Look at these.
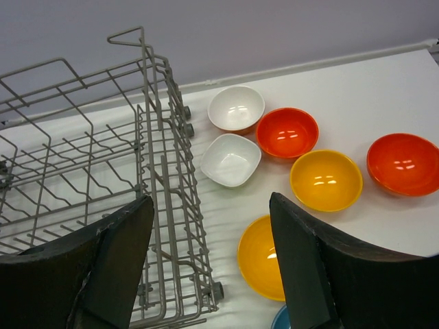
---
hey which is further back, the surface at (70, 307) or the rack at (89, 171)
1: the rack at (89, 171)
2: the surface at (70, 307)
1
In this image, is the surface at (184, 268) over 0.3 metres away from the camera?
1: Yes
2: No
1
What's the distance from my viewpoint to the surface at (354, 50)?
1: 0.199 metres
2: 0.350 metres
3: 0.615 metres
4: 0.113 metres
3
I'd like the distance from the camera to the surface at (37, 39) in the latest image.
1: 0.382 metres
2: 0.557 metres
2
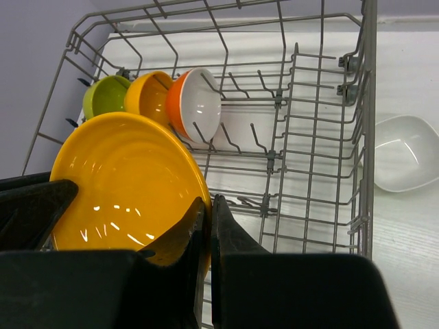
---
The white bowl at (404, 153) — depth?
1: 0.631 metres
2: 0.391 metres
2
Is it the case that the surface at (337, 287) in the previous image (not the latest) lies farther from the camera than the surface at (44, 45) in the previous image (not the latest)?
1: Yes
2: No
2
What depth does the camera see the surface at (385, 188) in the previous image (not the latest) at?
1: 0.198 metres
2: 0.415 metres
2
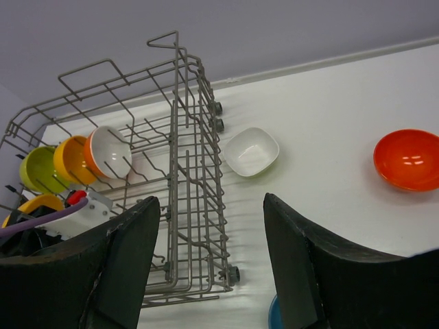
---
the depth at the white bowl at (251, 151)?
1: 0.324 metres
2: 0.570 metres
2
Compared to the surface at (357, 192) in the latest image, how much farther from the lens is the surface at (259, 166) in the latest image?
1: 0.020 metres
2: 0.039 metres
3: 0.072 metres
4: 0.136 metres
3
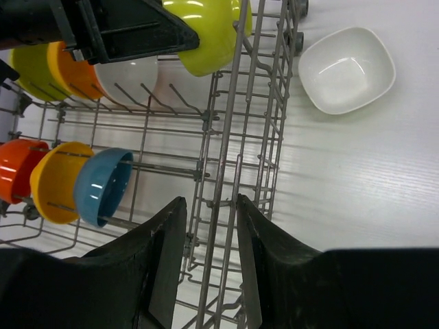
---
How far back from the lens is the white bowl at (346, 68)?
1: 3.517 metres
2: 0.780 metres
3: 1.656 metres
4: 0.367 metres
4
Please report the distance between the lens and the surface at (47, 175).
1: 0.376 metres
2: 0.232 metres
1
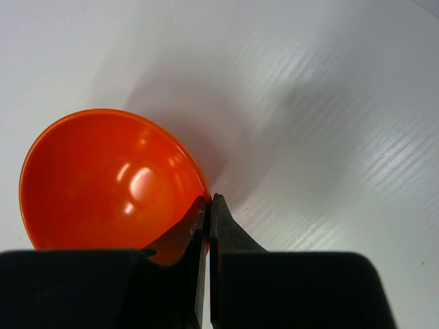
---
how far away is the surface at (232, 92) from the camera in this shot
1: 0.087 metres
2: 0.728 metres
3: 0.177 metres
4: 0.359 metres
3
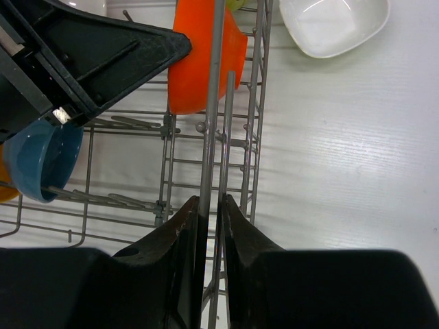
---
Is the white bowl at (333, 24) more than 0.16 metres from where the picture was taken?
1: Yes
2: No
1
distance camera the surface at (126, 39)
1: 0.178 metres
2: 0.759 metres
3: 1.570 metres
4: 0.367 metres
1
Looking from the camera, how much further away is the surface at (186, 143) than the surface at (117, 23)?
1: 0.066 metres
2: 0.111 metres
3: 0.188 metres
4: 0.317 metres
3
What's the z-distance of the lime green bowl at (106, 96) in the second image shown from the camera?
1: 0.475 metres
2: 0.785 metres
1
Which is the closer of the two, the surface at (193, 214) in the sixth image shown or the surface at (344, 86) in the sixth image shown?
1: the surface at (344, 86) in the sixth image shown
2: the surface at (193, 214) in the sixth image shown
2
